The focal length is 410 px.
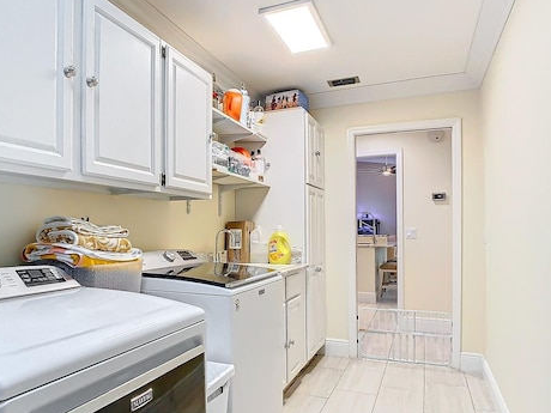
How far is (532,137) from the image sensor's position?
191cm

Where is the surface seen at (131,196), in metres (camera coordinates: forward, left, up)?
(2.14, 0.77, 0.05)

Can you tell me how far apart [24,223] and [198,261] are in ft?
3.44

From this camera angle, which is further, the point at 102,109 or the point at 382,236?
the point at 382,236

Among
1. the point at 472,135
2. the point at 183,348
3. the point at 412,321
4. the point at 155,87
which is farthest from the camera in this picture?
the point at 412,321

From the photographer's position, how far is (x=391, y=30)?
265 centimetres

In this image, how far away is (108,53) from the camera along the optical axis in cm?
156

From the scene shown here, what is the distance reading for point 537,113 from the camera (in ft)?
6.00

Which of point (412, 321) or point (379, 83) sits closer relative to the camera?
point (379, 83)

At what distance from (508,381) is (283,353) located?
1.28 meters

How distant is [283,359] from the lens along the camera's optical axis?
2405 millimetres

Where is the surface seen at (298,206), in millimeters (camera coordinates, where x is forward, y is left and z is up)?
(3319, -178, -6)

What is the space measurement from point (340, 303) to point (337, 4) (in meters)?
2.48

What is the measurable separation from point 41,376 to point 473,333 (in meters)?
3.53

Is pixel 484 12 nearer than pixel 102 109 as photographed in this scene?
No

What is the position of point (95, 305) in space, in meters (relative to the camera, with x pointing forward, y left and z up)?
(1.13, 0.52, -0.29)

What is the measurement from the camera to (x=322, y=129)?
12.7ft

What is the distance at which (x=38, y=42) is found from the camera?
4.16ft

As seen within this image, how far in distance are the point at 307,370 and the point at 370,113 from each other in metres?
2.31

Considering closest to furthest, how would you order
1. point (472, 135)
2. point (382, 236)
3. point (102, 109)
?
point (102, 109)
point (472, 135)
point (382, 236)

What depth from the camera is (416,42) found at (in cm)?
285

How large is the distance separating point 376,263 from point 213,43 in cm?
522

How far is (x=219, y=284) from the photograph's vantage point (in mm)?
1741
